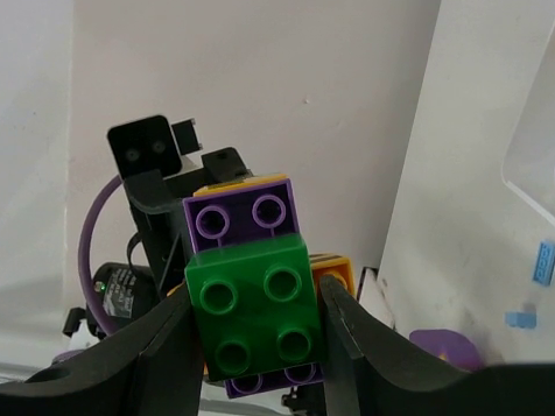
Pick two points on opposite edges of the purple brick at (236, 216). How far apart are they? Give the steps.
Physical span ≈ 3.0 cm
Opposite edges: (189, 226), (293, 205)
Apparent span = √((293 − 189)² + (226 − 205)²) = 106 px
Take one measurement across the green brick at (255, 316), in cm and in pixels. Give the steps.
Physical span ≈ 3.3 cm
Opposite edges: (242, 245), (266, 371)
Apparent span = √((266 − 242)² + (371 − 245)²) = 128 px
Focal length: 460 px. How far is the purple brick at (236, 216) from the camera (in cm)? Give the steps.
Distance = focal length × physical span ÷ apparent span = 460 × 3.0 ÷ 106 = 13.0 cm
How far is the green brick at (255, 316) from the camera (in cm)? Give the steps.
Distance = focal length × physical span ÷ apparent span = 460 × 3.3 ÷ 128 = 11.9 cm
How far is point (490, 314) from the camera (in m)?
0.410
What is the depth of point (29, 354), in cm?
93.6
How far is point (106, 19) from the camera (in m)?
0.714
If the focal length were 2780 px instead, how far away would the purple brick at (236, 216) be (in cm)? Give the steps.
Distance = focal length × physical span ÷ apparent span = 2780 × 3.0 ÷ 106 = 78.7 cm
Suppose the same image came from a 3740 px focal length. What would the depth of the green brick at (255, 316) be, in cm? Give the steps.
Distance = focal length × physical span ÷ apparent span = 3740 × 3.3 ÷ 128 = 96.4 cm
